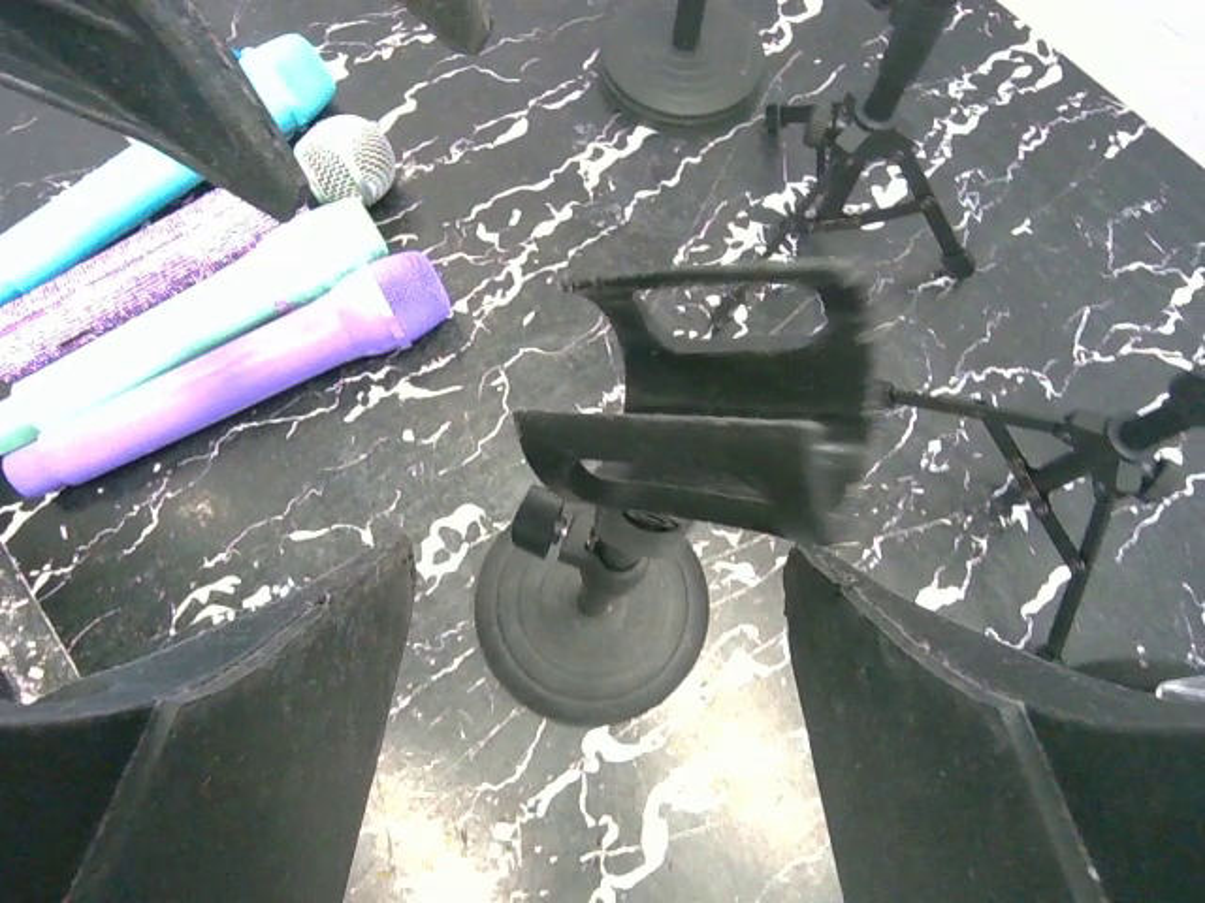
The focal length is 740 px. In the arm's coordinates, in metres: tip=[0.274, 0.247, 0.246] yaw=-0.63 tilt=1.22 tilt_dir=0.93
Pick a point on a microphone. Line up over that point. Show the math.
Microphone: at (390, 301)
Going straight down, the gripper lands at: (587, 663)
Offset right in the picture ≈ -0.102 m
Offset up in the picture ≈ 0.174 m
Picture right, in the arm's axes = (cos(yaw), sin(yaw)) = (cos(-0.63), sin(-0.63)) = (0.808, -0.589)
Picture up, in the arm's axes = (-sin(yaw), cos(yaw)) = (0.589, 0.808)
Move = offset right * picture right + offset up * picture up = -0.102 * (0.808, -0.589) + 0.174 * (0.589, 0.808) = (0.020, 0.201) m
Goal = tip + move = (0.274, 0.247) + (0.020, 0.201) = (0.294, 0.448) m
Length of the move = sqrt(0.020^2 + 0.201^2) = 0.202 m
Lined up already (within 0.02 m)? 0.202 >= 0.02, so no
